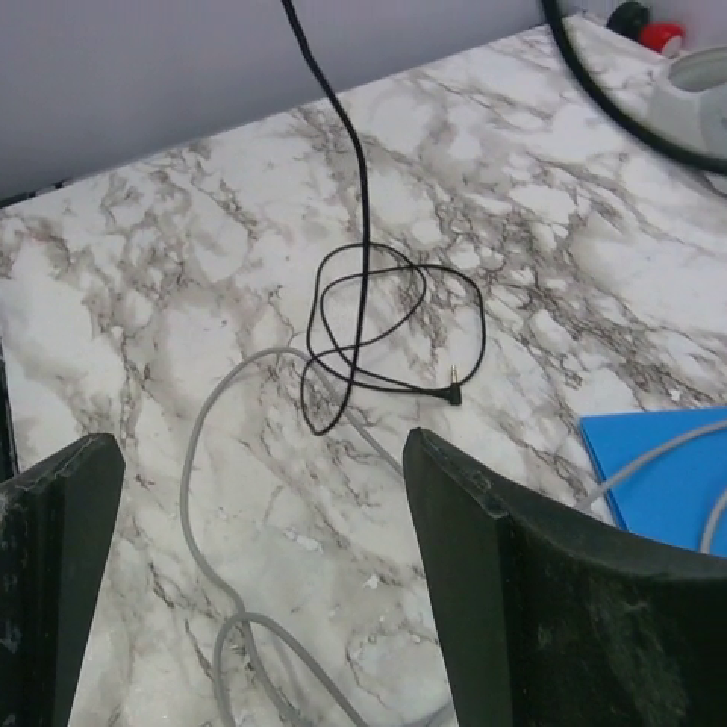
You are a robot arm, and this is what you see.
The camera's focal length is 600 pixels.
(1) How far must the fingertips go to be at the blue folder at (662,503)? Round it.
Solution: Distance is 0.27 m.
